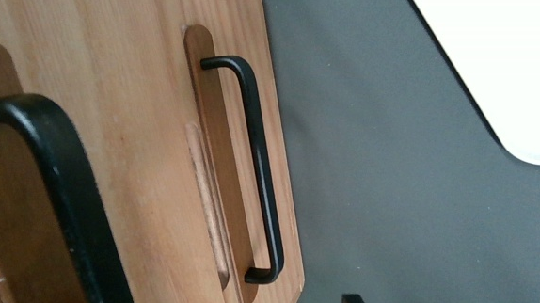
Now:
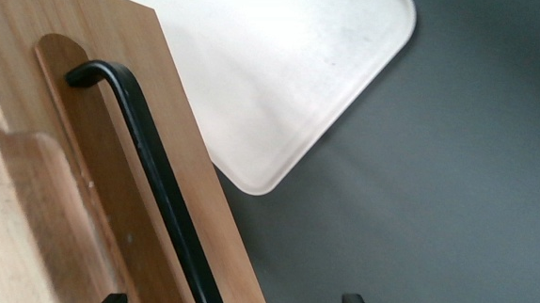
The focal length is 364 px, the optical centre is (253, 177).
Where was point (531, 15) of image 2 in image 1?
out of view
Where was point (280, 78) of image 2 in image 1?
out of view
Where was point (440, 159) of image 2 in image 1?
out of view
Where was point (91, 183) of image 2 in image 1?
moved
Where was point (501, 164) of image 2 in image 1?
out of view
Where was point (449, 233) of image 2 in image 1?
out of view
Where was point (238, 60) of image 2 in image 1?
out of view
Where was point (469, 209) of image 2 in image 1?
out of view
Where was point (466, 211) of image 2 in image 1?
out of view
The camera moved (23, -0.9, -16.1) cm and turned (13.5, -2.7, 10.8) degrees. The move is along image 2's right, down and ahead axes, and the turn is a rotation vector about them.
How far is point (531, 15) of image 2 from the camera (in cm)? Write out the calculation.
Same point in image 1: out of view, so can't triangulate
Estimated depth: about 30.9 cm
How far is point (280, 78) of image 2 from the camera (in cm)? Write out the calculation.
Same point in image 1: out of view, so can't triangulate
Estimated depth: about 40.4 cm
